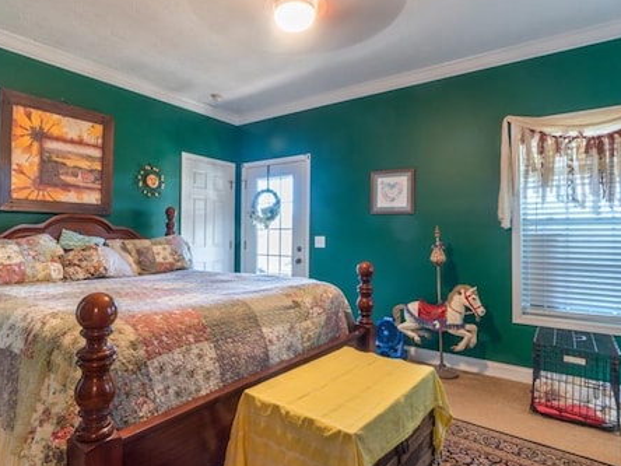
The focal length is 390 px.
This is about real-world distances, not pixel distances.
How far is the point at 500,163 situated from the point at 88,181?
366cm

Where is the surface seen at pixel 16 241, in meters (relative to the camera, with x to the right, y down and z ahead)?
(-2.11, 0.06, 2.62)

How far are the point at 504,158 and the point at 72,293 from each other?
340 centimetres

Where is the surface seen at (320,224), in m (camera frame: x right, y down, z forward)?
(0.10, -0.10, 4.47)

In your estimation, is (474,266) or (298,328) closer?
(298,328)

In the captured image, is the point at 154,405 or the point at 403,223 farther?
the point at 403,223

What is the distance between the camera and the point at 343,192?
4330 mm

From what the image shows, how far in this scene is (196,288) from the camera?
2384 mm

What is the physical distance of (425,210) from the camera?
387 cm

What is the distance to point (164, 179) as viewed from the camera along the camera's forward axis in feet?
13.6

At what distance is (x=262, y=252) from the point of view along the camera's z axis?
4.90 m

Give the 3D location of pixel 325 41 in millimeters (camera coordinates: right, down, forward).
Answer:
(103, -1523, 3089)

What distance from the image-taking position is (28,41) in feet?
9.70

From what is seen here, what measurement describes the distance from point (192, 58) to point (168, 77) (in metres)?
0.55

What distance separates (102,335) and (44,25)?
2816mm

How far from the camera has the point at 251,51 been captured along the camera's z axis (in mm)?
3277

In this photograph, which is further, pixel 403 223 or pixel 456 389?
pixel 403 223

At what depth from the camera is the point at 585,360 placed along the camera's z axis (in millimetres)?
2800

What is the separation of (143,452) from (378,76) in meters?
3.70

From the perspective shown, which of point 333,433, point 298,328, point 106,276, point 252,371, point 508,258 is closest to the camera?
point 333,433

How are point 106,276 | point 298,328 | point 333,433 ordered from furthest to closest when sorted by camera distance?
point 106,276 → point 298,328 → point 333,433

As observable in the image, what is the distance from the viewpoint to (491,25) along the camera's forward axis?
9.95 feet

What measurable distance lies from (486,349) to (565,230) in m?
1.17
